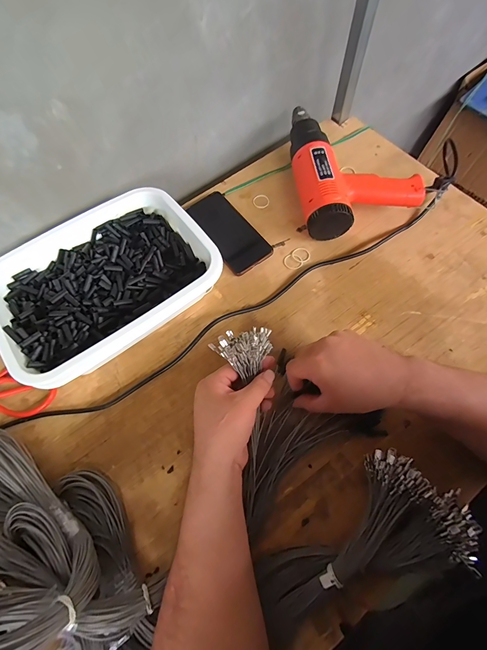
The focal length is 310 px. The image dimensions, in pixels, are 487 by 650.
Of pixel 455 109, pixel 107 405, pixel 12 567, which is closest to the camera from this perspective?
pixel 12 567

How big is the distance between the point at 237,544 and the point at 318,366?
0.642ft

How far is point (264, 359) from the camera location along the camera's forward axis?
385 millimetres

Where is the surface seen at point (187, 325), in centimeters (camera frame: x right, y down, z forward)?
(-8.5, 0.0, 47.7)

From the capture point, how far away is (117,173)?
0.518 metres

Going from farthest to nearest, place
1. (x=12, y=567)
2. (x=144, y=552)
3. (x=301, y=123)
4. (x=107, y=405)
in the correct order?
(x=301, y=123) → (x=107, y=405) → (x=144, y=552) → (x=12, y=567)

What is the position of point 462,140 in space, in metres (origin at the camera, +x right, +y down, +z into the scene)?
(0.724, -0.609, 1.037)

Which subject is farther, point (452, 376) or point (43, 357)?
point (43, 357)

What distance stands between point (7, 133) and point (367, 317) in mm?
542

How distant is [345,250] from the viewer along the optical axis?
518 mm

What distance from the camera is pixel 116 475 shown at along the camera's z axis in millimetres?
400

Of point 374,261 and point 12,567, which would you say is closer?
point 12,567

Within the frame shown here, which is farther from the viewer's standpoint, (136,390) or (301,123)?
(301,123)

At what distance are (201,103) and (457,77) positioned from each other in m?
1.019

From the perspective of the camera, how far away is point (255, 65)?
1.755 feet

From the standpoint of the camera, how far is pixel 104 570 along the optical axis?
13.51 inches

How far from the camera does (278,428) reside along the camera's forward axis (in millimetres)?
409

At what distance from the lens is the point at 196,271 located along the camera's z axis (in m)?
0.463

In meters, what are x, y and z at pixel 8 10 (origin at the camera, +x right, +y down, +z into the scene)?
(-0.244, -0.326, 0.326)

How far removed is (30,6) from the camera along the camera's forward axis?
334mm

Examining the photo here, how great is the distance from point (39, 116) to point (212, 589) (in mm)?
568

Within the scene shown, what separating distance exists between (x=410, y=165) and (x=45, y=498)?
770mm

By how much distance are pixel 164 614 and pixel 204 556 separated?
0.222 feet
